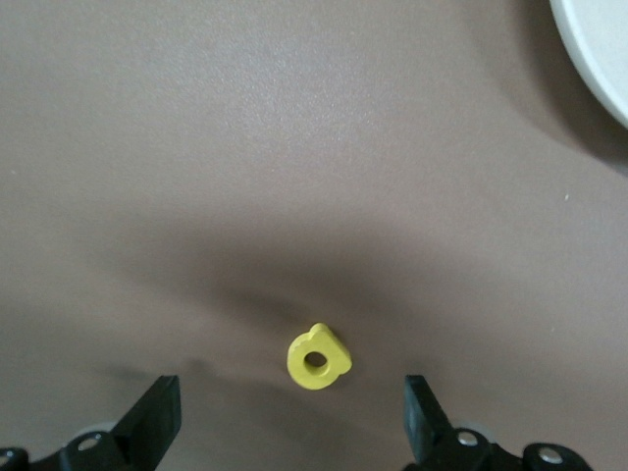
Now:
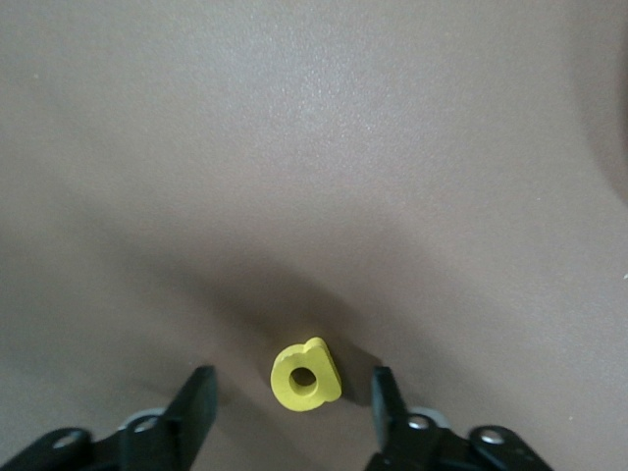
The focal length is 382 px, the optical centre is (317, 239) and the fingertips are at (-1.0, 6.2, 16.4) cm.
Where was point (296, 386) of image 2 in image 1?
[312, 369]
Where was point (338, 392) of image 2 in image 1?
[348, 365]
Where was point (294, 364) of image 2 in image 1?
[305, 351]
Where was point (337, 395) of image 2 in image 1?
[348, 367]
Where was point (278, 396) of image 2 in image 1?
[298, 381]
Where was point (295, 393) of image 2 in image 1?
[313, 375]
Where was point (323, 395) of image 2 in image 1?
[336, 370]
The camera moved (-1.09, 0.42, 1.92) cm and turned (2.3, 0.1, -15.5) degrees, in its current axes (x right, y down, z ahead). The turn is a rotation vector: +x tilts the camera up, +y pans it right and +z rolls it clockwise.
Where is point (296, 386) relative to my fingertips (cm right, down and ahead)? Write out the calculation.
In image 1: (312, 369)
Lens distortion: small
With the camera's turn undone = (312, 369) rotated by (-2.3, -0.1, 15.5) degrees = (274, 380)
Parallax in x = 274 - 296 = -22 px
Pixels from centre = 274 - 317 = -43 px
Depth = (focal length × move right - pixels from centre × move ahead) / parallax = (382 × (-1.09) - (-43) × 1.92) / (-22) = (-416.38 - (-82.56)) / (-22) = -333.82 / (-22) = 15.2 cm
Right of the camera = (x - centre x) × depth / focal length = (296 - 317) × 15.2 / 382 = -0.8 cm
Down from the camera = (y - centre y) × depth / focal length = (386 - 239) × 15.2 / 382 = 5.8 cm
From the fingertips = (right, down, depth) - fingertips = (-0.8, 5.8, 15.2) - (-1.0, 6.2, 16.4) = (0.2, -0.4, -1.2) cm
Between the fingers? yes
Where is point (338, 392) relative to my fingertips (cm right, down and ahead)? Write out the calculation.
In image 1: (348, 365)
Lens distortion: small
With the camera's turn undone = (348, 365) rotated by (-2.3, -0.1, 15.5) degrees = (310, 386)
Parallax in x = 310 - 338 = -28 px
Pixels from centre = 310 - 317 = -7 px
Depth = (focal length × move right - pixels from centre × move ahead) / parallax = (382 × (-1.09) - (-7) × 1.92) / (-28) = (-416.38 - (-13.44)) / (-28) = -402.94 / (-28) = 14.4 cm
Right of the camera = (x - centre x) × depth / focal length = (338 - 317) × 14.4 / 382 = 0.8 cm
Down from the camera = (y - centre y) × depth / focal length = (392 - 239) × 14.4 / 382 = 5.8 cm
From the fingertips = (right, down, depth) - fingertips = (0.8, 5.8, 14.4) - (-1.0, 6.2, 16.4) = (1.8, -0.4, -2.0) cm
Between the fingers? yes
